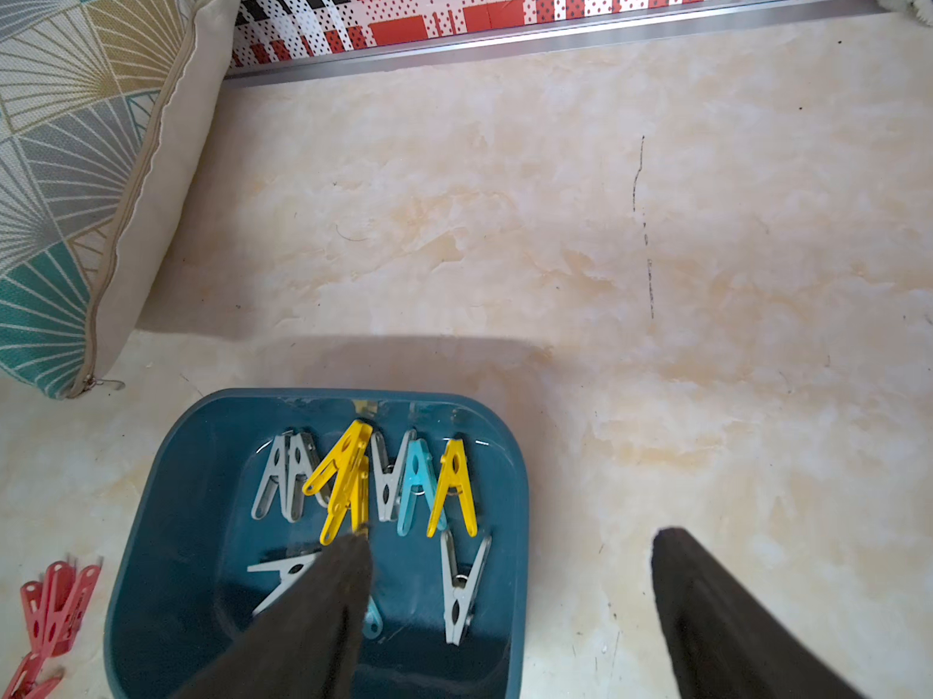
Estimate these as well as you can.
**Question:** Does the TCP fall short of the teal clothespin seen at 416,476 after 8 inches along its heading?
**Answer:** no

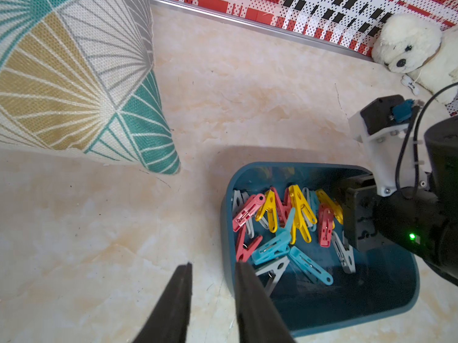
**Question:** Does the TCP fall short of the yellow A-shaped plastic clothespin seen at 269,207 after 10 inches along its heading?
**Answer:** no

